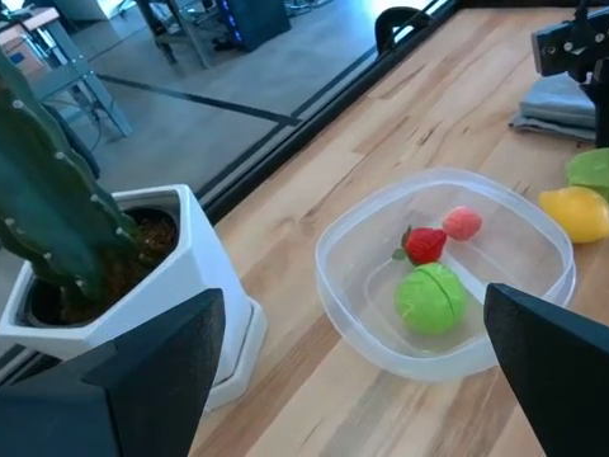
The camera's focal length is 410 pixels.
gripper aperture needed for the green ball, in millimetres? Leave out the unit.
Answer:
48
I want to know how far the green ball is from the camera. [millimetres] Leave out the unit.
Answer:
293
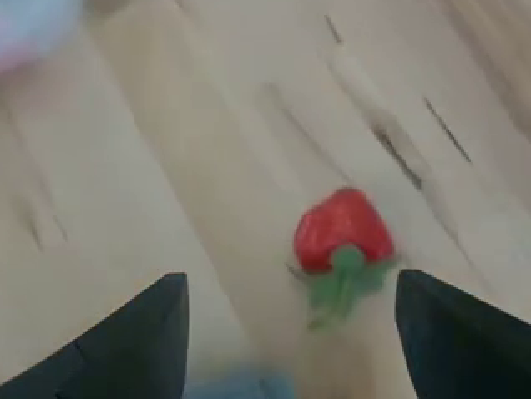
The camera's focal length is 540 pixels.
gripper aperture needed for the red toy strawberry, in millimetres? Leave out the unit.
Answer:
31
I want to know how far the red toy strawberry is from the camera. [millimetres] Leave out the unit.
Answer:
168
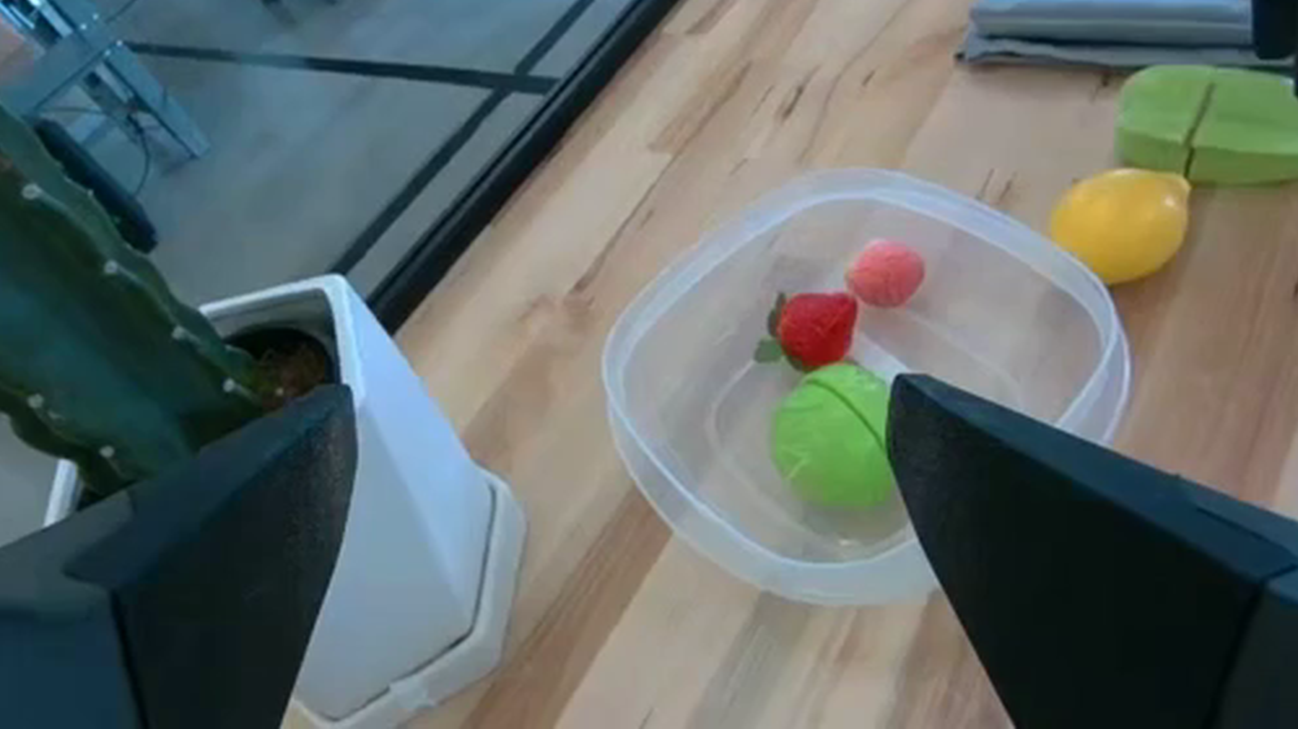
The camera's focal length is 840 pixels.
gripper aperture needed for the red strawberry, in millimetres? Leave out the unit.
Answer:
34
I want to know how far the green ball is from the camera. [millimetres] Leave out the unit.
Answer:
306
